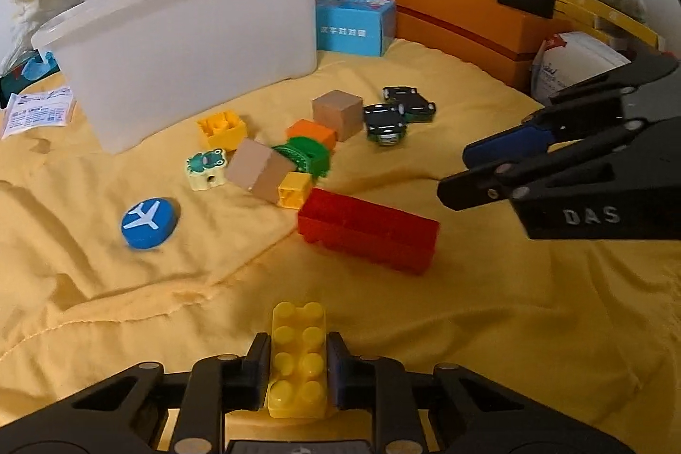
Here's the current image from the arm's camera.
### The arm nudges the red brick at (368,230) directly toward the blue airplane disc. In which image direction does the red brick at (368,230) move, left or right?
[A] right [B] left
[B] left

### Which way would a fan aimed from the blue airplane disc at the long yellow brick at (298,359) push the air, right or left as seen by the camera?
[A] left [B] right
[B] right

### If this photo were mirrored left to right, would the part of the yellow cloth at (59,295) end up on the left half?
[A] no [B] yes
[A] no

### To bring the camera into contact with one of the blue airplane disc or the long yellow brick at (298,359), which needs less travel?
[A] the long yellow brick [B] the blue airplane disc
[A] the long yellow brick

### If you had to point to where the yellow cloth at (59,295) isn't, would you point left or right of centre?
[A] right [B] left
[A] right

